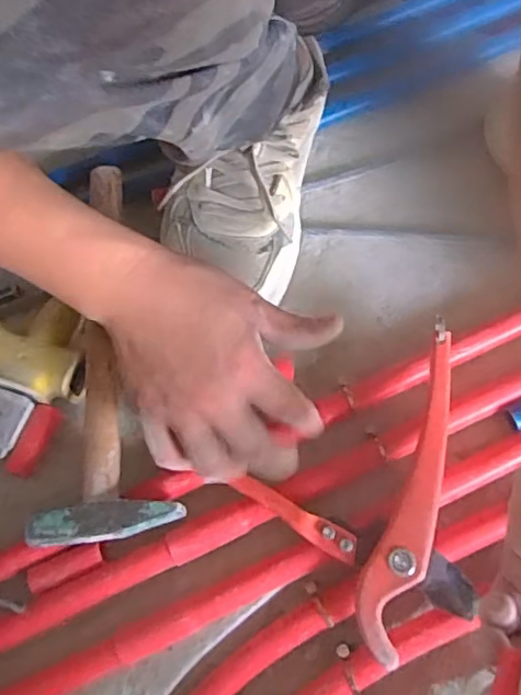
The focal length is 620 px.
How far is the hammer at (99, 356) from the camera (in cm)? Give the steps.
Edge pixels: (118, 168), (48, 548)
True size across the line of sight ≈ 29.6 cm
Size in the image = sqrt((118 - 48)^2 + (548 - 168)^2) = 386 px
Distance = focal length * true size / size in the image = 620 * 29.6 / 386 = 47.5 cm
